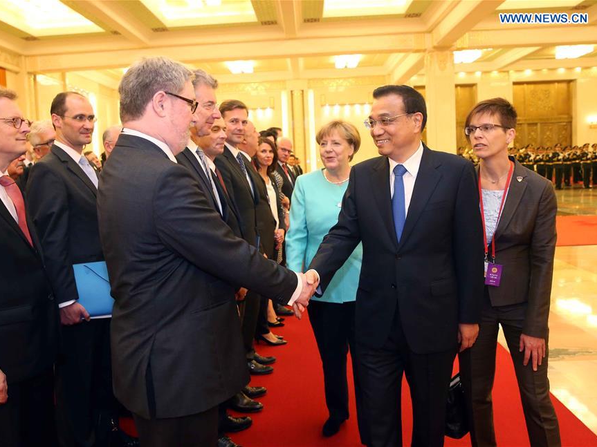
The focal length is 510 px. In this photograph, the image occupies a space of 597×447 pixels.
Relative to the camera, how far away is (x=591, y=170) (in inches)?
779

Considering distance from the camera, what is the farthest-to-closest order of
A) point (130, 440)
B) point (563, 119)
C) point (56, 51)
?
point (563, 119) > point (56, 51) > point (130, 440)

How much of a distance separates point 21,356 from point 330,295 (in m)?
1.49

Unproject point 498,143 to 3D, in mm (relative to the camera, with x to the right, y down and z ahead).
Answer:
(905, -363, 2312)

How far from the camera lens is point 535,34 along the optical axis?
41.5 feet

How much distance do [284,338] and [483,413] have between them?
241 cm

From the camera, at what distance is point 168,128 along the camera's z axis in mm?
1634

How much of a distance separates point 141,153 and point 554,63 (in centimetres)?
2507

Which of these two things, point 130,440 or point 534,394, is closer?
point 534,394

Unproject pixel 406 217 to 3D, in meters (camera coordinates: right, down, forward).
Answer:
(0.42, -0.02, 2.01)

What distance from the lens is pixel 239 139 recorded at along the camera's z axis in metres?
3.39

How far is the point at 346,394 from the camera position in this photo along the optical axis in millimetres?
2852

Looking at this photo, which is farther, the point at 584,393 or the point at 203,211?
the point at 584,393

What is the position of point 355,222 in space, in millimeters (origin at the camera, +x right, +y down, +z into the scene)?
(253, -3, 2274)

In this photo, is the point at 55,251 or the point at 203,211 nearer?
the point at 203,211

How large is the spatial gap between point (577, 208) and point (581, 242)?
505 centimetres

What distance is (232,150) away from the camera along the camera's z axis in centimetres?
336

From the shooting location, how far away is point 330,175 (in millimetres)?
2903

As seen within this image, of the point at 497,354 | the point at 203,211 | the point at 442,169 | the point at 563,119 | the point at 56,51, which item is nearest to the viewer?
the point at 203,211

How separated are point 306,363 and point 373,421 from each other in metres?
1.84

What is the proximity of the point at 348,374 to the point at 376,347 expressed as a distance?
1659mm

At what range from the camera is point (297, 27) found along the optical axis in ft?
39.1

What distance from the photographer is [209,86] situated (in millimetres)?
2481
